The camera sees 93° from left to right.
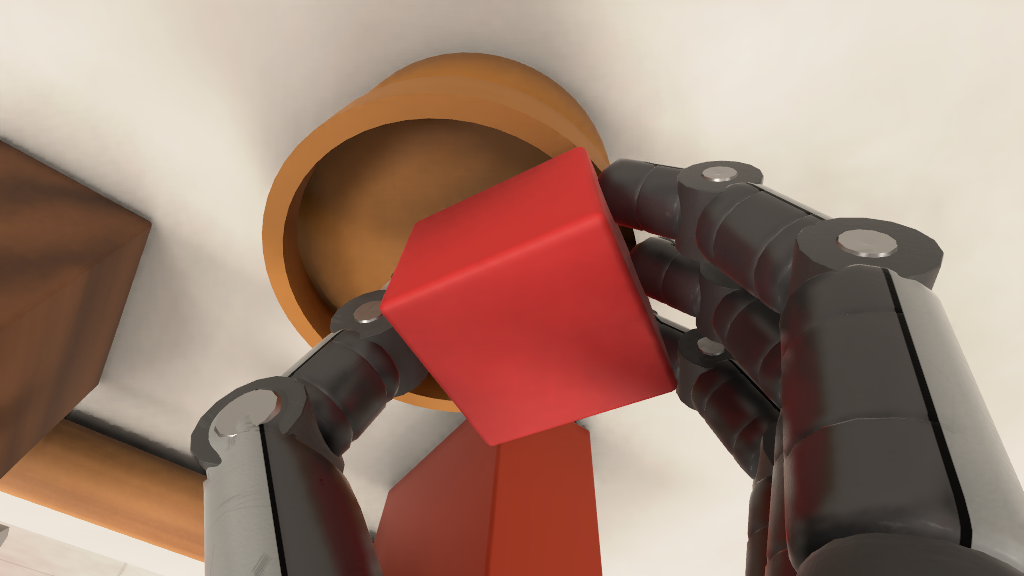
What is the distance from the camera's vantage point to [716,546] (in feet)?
1.10

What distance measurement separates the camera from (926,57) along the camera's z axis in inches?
6.32

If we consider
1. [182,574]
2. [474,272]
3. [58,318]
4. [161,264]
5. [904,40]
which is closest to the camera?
[474,272]

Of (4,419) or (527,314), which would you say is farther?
(4,419)

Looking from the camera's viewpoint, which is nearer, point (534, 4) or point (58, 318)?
point (534, 4)

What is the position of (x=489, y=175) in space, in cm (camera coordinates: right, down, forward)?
(-0.7, -3.4, 14.6)

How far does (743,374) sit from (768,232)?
1.80 inches

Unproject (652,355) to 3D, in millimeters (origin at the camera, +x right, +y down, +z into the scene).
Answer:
(30, 15, 105)

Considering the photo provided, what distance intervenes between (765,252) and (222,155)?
0.20 m

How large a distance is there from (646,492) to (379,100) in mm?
281

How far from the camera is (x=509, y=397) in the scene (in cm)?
11.3

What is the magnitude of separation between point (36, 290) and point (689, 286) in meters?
0.21

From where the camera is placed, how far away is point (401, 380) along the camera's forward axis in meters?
0.12

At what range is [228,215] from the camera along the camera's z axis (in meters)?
0.21

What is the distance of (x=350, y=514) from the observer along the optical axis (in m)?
0.08

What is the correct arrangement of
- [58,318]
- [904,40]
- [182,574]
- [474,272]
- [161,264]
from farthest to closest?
[182,574] > [161,264] > [58,318] > [904,40] > [474,272]

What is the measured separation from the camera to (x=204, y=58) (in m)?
0.17

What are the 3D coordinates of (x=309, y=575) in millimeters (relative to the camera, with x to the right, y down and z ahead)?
(-27, 38, 64)

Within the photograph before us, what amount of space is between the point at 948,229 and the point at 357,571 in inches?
9.50

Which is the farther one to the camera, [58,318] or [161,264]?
[161,264]

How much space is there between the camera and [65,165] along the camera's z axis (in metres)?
0.20

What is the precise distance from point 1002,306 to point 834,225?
21.6 cm

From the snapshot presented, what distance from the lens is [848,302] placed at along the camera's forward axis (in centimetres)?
6.0
